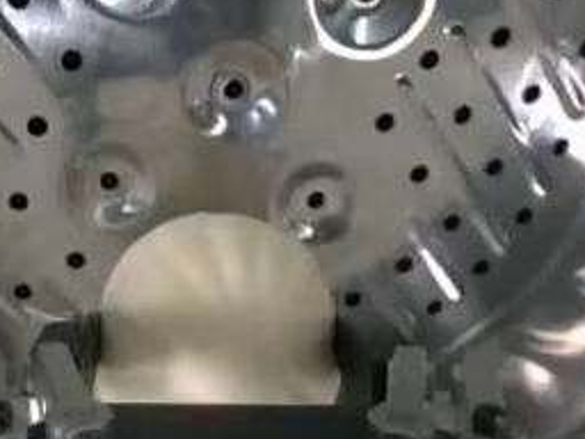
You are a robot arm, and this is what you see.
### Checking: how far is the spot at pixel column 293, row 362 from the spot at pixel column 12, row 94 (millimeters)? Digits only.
120

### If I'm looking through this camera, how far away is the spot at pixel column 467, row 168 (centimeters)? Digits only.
27.0

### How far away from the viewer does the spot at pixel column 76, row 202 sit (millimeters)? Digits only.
246

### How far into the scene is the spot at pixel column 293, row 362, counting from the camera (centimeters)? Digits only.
23.0

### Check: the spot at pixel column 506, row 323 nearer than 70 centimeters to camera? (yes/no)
yes

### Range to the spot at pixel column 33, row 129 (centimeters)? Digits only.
23.4

